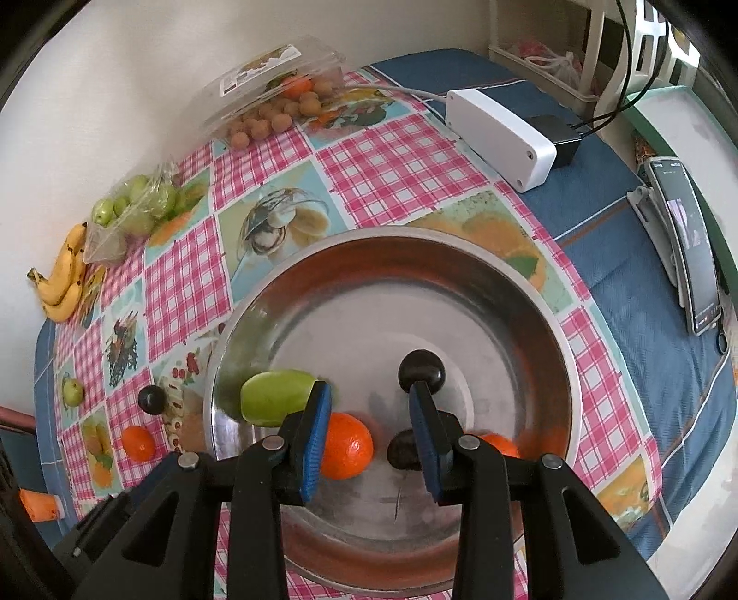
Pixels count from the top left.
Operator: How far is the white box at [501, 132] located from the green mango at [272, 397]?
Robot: 25.6 centimeters
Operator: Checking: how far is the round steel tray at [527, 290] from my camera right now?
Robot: 14.2 centimeters
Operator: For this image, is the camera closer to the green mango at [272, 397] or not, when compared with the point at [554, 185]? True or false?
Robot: True
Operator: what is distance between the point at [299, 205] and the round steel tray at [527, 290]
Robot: 19.7 centimeters
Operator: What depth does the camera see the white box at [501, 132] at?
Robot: 17.4 centimeters
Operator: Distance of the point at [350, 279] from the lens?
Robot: 19.2 centimeters
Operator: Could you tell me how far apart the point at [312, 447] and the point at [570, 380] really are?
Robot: 13.5 centimeters
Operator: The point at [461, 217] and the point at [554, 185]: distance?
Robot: 10.5 centimeters
